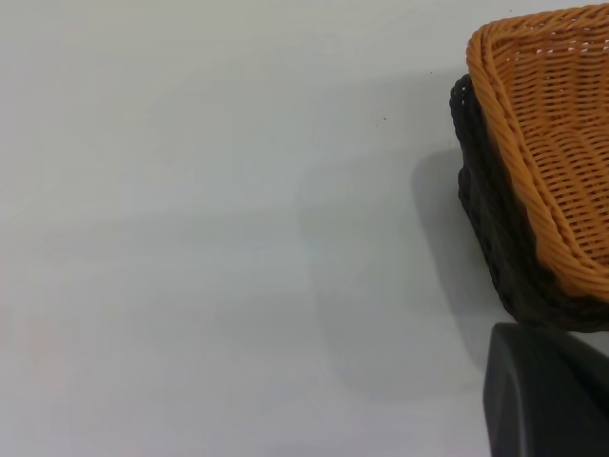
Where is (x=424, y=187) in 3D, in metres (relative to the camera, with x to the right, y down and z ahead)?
(0.096, -0.041, 0.489)

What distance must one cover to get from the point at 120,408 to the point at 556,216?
29.9 centimetres

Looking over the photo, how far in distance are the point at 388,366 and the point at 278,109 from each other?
0.255m

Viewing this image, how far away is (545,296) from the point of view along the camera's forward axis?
330 mm

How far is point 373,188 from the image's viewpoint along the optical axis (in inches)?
19.26

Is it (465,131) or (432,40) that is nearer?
(465,131)

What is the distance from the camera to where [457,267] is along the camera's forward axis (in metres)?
0.452

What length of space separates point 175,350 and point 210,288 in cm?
5.3

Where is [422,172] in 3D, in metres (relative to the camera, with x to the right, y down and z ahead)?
(0.095, -0.053, 0.498)

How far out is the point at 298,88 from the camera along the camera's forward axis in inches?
21.48

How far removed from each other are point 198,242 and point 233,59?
20.3 cm

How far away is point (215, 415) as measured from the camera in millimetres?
393

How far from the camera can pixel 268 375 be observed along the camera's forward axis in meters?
0.408

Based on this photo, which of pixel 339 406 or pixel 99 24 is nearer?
pixel 339 406

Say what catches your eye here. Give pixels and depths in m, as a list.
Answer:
- black basket [485,218]: 0.398 m
- brown basket [556,143]: 0.434 m

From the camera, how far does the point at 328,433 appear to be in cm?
38.8

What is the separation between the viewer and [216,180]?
1.611 ft
